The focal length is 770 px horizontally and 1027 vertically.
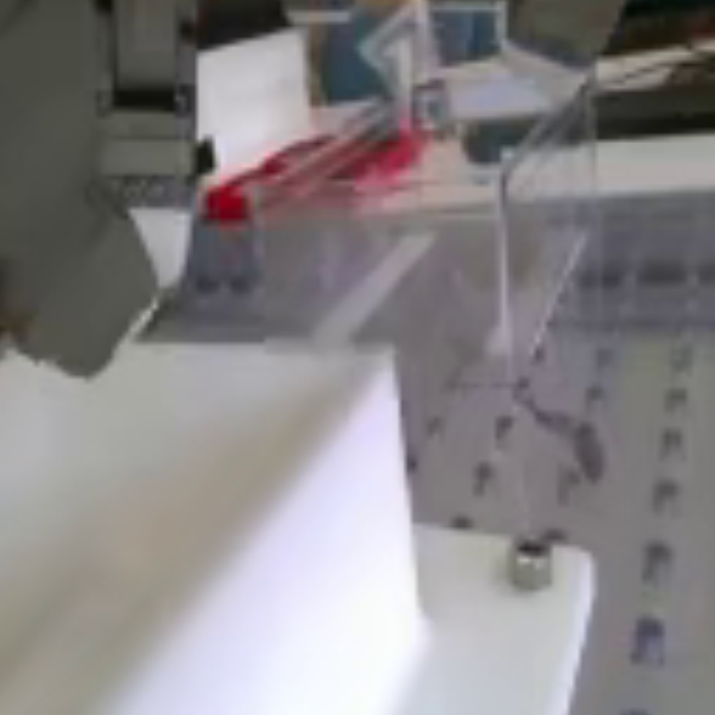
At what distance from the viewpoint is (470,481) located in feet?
0.78

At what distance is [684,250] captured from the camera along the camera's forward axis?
36.3cm

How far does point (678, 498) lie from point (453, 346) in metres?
0.09

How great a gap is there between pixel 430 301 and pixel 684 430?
0.295ft

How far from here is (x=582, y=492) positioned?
0.733ft

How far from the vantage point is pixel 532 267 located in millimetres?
305

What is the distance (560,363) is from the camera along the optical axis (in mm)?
291

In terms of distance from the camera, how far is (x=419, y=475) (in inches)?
9.71

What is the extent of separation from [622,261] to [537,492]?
0.17 m

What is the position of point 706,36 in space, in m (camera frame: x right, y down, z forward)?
(0.550, -0.385, 1.252)

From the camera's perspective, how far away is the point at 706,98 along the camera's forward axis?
88.8cm

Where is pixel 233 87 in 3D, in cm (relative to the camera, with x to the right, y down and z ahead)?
(-20.5, -33.7, 124.1)

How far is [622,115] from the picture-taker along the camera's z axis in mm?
882

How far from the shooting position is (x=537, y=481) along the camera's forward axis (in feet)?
0.76

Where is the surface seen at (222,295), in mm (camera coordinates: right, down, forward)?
(-79, -27, 446)

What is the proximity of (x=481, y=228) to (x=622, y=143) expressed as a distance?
0.66 m
